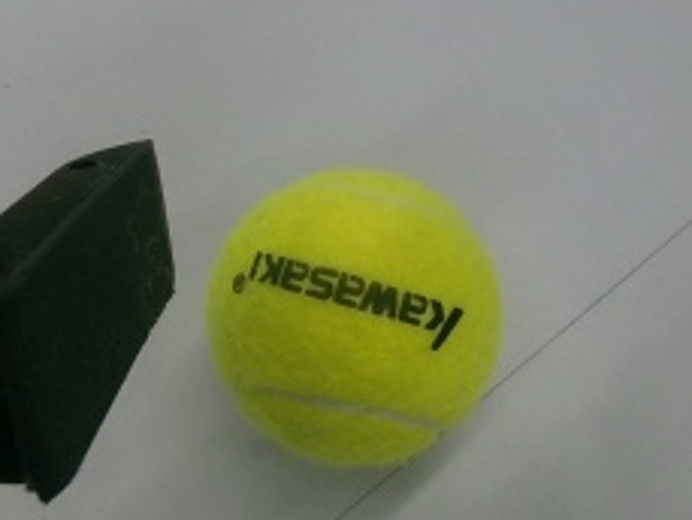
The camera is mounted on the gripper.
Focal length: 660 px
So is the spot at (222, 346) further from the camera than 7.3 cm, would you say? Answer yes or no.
Yes.
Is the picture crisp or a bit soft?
A bit soft and grainy
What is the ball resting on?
The ball is resting on a pale, smooth surface with a thin dark line across it.
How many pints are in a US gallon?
Eight pints
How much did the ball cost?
Can't tell from the photo
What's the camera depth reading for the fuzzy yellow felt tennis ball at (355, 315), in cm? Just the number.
12.2
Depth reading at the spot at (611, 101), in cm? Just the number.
21.7
